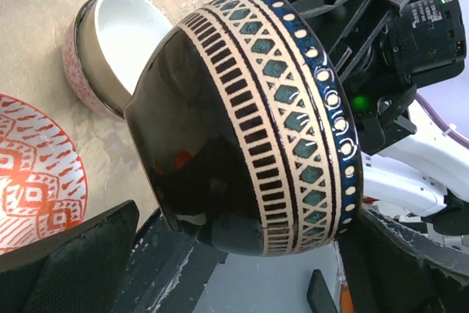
How far are the gripper fingertips from the orange-patterned bowl at (7, 187) (inches)? A rough figure will do. Digits only. -> 7
